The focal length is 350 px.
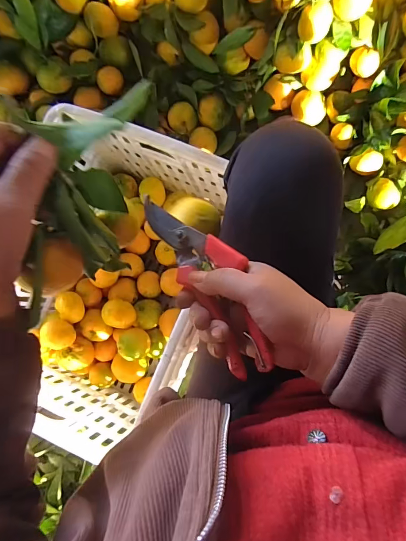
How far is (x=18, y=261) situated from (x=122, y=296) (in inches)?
18.95

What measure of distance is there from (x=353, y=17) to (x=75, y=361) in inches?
29.88

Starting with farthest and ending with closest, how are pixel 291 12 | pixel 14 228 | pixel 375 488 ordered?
pixel 291 12
pixel 14 228
pixel 375 488

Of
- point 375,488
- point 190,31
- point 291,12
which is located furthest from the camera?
point 190,31

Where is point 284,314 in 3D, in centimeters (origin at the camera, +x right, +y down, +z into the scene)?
(6.1, 3.3, 25.6)

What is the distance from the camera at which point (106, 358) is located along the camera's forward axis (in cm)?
73.1

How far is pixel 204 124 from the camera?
2.477 feet

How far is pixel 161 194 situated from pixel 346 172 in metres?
0.380

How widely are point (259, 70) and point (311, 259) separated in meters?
0.486

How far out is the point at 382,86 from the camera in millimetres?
641

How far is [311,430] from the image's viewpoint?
0.771 feet

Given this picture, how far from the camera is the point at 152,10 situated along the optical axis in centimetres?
69.2

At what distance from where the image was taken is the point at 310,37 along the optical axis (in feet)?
1.960

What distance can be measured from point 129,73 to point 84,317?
1.611 ft

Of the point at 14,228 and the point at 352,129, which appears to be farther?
the point at 352,129

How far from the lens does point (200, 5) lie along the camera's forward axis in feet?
2.213

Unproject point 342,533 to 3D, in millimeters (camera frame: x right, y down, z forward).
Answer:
(67, 126, 157)

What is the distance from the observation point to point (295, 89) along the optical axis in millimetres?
709

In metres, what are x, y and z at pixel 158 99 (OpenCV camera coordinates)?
(-0.085, -0.332, 0.727)

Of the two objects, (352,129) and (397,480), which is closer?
(397,480)

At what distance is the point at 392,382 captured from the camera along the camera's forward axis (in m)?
0.220

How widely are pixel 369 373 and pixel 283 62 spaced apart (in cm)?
60.3
